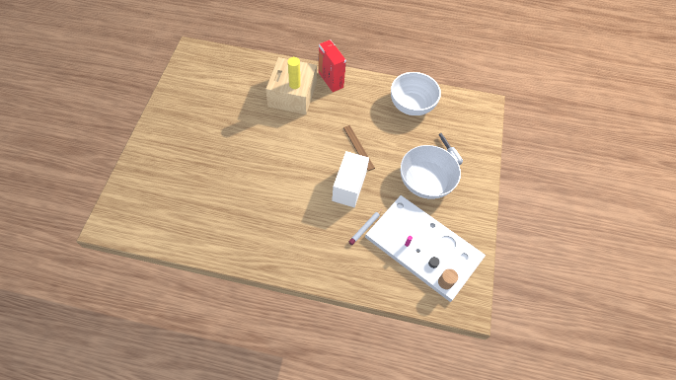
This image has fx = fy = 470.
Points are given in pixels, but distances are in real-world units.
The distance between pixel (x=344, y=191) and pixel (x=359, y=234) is 8.4 cm.
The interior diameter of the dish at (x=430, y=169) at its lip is 11.3 cm.
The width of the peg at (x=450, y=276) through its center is 2.7 cm.
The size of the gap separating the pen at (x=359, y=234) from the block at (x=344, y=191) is 3.8 cm.
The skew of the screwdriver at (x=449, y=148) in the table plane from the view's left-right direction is 66°.
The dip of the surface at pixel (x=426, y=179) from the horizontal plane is 0°.
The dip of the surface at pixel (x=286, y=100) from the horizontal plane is 90°.
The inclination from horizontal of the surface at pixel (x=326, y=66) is 90°.
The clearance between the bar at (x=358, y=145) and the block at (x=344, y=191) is 0.7 cm.
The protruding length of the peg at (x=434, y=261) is 1.1 cm.
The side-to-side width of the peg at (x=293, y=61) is 2.4 cm.
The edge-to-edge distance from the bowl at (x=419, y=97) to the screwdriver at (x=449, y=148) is 5.1 cm.
